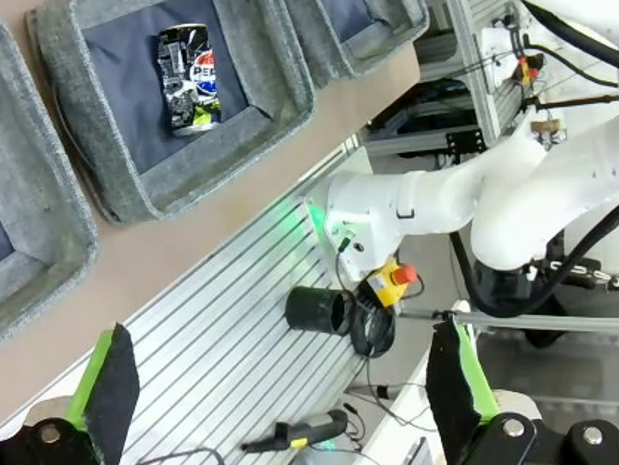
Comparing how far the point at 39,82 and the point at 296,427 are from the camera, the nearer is the point at 39,82.
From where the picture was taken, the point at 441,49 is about 2.027 m away.
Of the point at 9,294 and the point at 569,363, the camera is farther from the point at 569,363.
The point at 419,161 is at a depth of 2.657 m.
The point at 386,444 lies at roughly 1.014 m from the camera.
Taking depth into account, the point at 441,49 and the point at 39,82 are 1.874 m apart.
